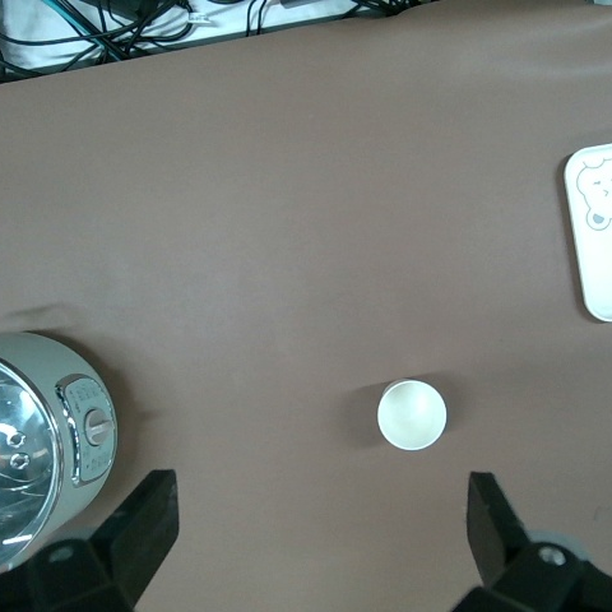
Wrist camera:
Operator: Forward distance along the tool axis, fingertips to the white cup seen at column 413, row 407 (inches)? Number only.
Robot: 15
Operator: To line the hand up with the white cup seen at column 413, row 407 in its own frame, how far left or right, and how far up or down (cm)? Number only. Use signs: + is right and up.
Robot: 8, -8
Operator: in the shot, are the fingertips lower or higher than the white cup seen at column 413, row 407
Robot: lower
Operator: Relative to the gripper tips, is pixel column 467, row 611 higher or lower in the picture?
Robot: lower
